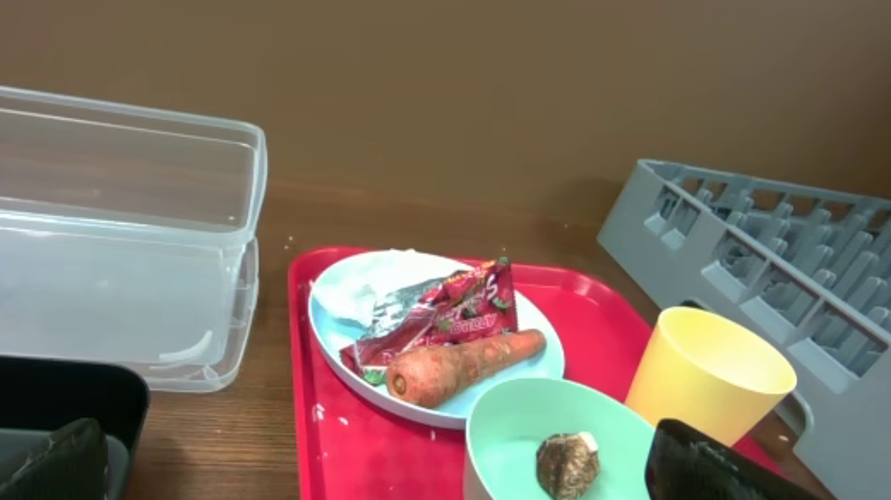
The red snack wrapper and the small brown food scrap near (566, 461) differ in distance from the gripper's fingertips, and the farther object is the red snack wrapper.
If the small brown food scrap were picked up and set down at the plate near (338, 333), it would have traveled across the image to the left.
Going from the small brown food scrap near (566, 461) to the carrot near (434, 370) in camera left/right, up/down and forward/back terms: 7 centimeters to the left, 4 centimeters up and 3 centimeters forward.
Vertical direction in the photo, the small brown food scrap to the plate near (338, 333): up.
